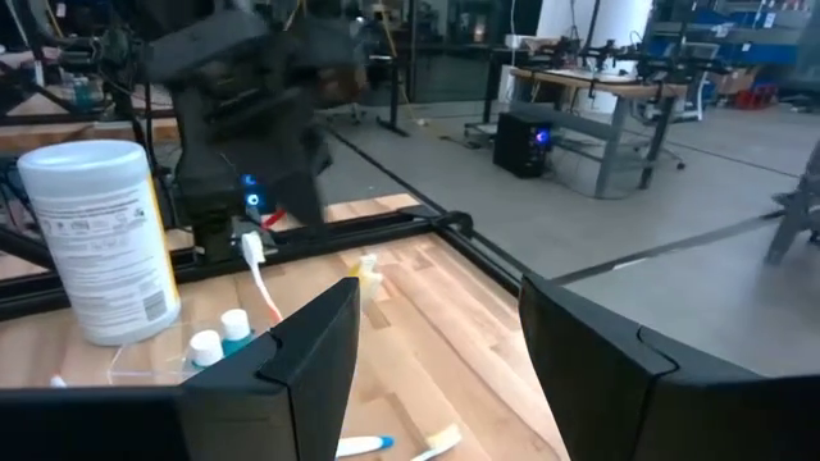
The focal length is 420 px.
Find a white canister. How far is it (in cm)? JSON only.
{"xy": [86, 177], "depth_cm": 39.4}
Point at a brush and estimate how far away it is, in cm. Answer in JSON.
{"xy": [445, 439], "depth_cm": 38.4}
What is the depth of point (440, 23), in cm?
515.4
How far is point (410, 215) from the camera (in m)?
0.775
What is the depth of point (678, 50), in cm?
324.8
